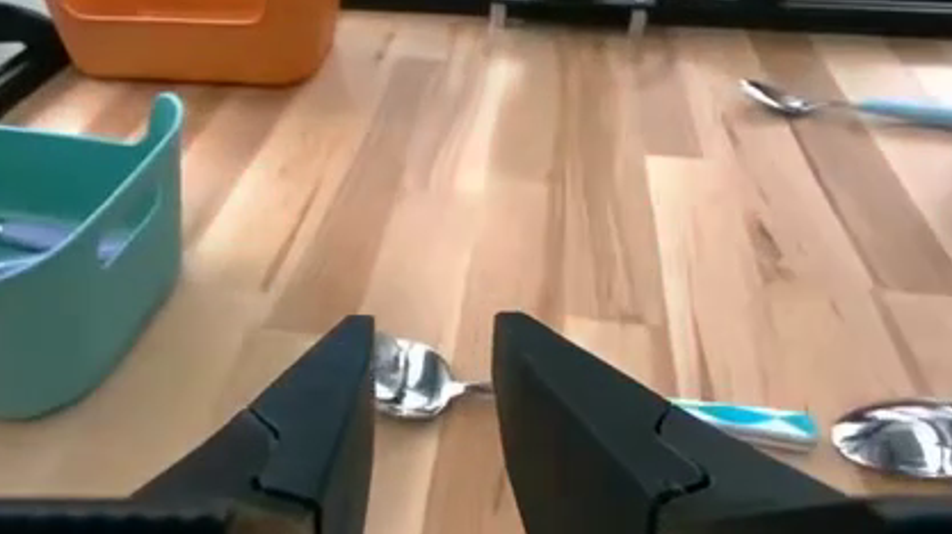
If a curtain were drawn across the photo starting from the right edge, would the spoon seen at (914, 439) be hidden before the centre is? Yes
If a bug swapped left and right in a detector, which object would it wrongly call the right one, the spoon seen at (914, 439) or the blue-and-white striped handle seen at (768, 427)? The blue-and-white striped handle
